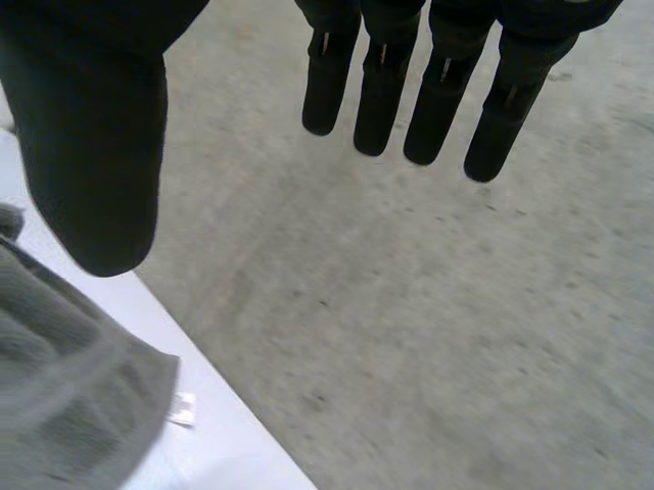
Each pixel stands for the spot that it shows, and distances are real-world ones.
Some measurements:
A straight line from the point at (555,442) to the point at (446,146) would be 357 mm long.
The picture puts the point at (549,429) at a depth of 422 mm.
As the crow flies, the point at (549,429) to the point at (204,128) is 612 mm.
